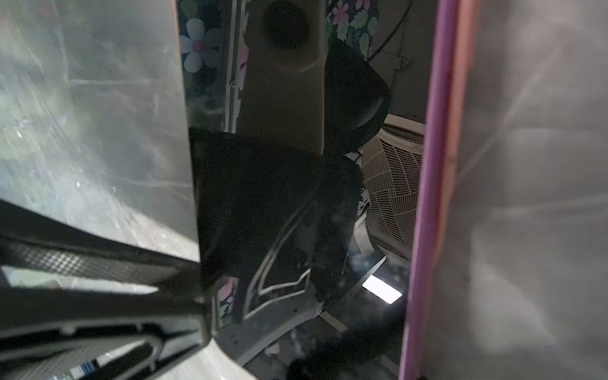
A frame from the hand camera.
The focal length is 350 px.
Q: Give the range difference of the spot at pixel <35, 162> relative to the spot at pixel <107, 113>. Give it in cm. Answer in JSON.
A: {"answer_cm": 7.5}
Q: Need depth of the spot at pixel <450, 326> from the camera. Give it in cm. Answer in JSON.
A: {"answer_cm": 7.8}
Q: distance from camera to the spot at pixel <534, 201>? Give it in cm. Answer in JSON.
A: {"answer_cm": 6.0}
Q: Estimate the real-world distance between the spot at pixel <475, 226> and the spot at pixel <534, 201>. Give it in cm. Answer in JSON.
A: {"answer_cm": 1.2}
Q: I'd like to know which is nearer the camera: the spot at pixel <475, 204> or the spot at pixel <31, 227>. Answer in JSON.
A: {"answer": "spot at pixel <475, 204>"}
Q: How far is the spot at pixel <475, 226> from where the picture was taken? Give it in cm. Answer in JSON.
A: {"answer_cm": 6.9}
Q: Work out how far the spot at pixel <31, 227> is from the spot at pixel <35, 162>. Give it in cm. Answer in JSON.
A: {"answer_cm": 15.1}
